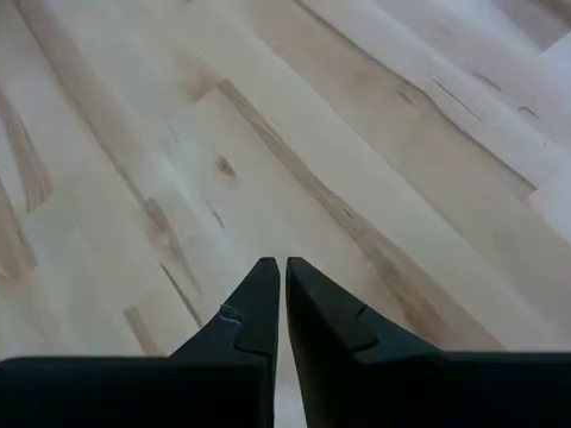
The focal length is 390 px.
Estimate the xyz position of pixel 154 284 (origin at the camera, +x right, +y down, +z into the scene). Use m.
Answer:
(-0.099, 0.053, 0.283)

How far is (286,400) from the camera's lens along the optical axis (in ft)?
0.810

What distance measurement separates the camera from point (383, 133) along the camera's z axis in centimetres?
29.0

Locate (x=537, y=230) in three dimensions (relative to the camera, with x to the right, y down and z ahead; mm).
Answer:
(157, 10, 255)

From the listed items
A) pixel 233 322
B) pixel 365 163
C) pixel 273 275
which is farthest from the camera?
pixel 365 163

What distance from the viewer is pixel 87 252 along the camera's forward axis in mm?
299

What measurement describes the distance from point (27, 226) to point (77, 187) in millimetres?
56

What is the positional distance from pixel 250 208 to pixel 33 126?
235 mm

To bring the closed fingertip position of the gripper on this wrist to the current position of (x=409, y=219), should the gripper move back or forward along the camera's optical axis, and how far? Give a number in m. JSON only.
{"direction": "forward", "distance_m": 0.159}

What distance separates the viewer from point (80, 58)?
36.3 cm

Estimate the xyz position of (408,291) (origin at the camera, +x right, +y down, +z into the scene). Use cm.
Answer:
(7.8, 5.0, 25.6)

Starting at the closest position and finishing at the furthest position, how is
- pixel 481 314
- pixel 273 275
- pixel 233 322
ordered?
pixel 233 322
pixel 273 275
pixel 481 314

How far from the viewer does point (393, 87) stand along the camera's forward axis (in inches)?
11.81

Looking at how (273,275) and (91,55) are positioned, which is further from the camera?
(91,55)

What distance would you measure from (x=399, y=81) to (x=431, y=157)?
6.7 cm

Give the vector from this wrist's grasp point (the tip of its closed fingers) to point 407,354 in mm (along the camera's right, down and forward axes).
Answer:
(18, 4, -49)

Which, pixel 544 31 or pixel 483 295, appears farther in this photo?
pixel 544 31

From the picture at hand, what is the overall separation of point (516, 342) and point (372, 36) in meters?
0.241

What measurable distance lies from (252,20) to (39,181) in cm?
23.9

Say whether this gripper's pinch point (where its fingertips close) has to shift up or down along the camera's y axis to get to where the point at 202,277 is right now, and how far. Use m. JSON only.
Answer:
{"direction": "down", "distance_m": 0.028}

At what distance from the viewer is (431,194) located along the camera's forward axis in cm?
27.2

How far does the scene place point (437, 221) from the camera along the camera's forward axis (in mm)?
266

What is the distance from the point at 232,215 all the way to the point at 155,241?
0.211 ft

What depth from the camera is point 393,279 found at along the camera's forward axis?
259 millimetres

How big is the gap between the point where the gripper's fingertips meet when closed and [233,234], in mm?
180

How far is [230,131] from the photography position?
1.021ft

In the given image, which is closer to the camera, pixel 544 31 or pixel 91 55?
pixel 544 31
